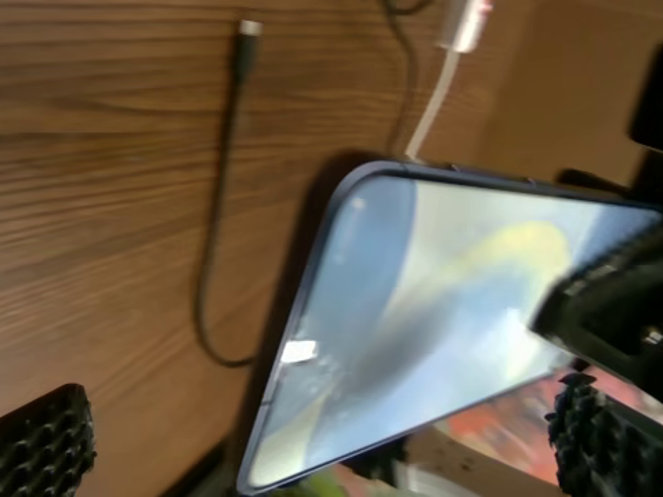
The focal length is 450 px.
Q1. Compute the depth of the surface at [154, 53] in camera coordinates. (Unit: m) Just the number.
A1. 0.203

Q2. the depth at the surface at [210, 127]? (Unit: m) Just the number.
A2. 0.256

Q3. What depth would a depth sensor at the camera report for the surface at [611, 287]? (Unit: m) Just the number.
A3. 0.146

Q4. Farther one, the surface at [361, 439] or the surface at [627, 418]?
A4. surface at [361, 439]

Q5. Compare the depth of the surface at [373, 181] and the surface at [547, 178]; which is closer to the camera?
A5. surface at [373, 181]

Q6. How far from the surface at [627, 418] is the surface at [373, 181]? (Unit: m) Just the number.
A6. 0.061

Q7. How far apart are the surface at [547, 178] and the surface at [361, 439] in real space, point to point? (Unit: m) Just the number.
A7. 0.877

